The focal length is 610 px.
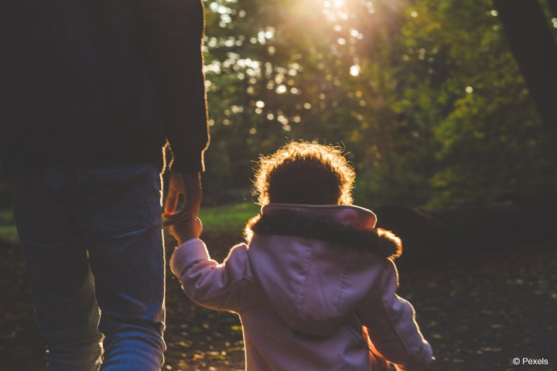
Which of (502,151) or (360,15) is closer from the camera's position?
(502,151)

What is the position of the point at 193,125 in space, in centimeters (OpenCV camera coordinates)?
(-31, -22, 221)

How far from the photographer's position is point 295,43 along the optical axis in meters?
26.3

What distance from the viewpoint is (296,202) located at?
2.32 metres

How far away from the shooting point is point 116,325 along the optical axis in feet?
6.48

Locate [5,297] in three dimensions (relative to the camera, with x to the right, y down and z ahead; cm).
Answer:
(-303, 124, 679)

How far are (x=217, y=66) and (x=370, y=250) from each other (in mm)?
21696

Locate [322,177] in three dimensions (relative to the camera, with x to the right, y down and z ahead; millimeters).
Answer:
(164, -31, 2305)

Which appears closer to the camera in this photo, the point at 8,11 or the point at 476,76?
the point at 8,11

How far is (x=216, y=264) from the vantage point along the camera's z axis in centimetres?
233

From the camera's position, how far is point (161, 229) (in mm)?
2049

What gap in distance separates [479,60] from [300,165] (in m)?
12.4

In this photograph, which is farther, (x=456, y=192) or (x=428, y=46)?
(x=428, y=46)

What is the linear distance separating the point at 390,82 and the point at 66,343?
17585mm

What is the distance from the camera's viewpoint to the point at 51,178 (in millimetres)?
1934

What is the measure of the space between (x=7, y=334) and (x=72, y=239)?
145 inches

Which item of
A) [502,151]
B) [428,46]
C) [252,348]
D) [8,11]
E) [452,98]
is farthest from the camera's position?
[452,98]

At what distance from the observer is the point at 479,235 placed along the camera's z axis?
9.25m

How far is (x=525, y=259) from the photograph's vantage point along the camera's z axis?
28.2 feet

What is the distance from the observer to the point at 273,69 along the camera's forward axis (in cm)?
3597

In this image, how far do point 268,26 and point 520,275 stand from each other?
24061 mm

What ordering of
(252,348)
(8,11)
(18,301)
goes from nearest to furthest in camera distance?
(8,11) < (252,348) < (18,301)

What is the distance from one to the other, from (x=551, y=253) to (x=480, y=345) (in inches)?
197
